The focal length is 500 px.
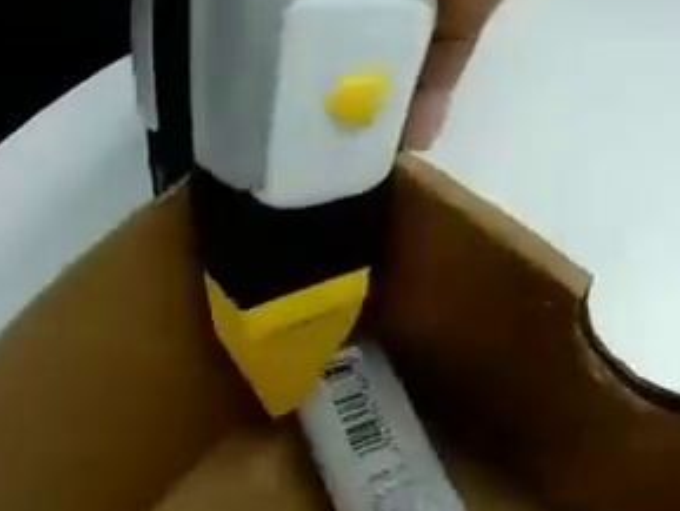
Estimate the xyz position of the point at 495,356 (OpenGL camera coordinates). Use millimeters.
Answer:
(33, -21, -100)

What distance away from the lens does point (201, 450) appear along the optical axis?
0.144 metres

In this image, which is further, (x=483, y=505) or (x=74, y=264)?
(x=483, y=505)

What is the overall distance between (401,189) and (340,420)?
6.1 cm

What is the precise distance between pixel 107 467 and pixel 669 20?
0.556 metres

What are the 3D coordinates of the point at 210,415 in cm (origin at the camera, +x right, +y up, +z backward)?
(-4.0, -4.5, -13.9)

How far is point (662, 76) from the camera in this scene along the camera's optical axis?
0.980ft

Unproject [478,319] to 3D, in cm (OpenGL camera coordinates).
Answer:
(2.8, -1.2, -9.7)

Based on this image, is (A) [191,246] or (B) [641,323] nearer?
(A) [191,246]

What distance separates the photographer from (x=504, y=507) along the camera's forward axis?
0.428 ft

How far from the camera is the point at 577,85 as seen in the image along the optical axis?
274 millimetres

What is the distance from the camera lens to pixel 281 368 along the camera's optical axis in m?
0.104

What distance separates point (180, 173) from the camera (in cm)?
10.9

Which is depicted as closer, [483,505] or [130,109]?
[483,505]

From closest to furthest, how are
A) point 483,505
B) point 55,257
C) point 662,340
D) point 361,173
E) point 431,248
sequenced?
point 361,173, point 431,248, point 483,505, point 662,340, point 55,257

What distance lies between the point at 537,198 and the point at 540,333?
0.140 m

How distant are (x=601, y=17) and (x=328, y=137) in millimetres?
410

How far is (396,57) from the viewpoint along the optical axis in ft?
0.201

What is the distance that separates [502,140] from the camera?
0.234 metres

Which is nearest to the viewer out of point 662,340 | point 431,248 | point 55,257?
point 431,248

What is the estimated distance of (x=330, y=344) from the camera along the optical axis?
0.105m

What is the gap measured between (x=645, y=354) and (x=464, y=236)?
0.413 feet

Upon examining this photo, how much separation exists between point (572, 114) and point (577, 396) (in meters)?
0.215
